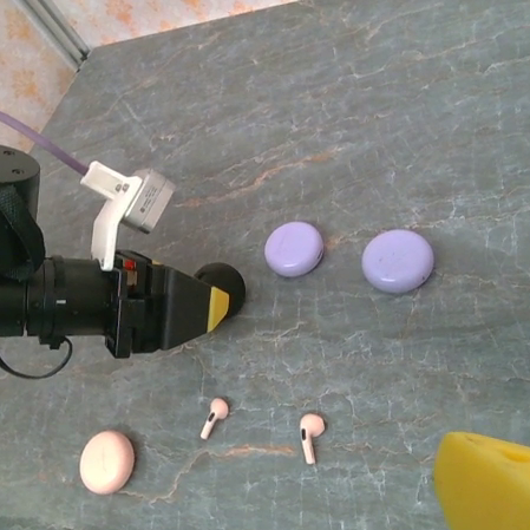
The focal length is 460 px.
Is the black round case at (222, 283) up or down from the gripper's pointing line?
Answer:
Down.
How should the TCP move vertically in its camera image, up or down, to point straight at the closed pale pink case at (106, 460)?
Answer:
Down.
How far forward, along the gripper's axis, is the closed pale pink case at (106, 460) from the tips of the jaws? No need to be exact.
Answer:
202mm.
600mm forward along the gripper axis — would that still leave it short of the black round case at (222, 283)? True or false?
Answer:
False.
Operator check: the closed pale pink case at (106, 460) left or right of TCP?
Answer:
Left.
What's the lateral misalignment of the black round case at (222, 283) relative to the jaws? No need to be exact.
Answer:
Right 16mm.
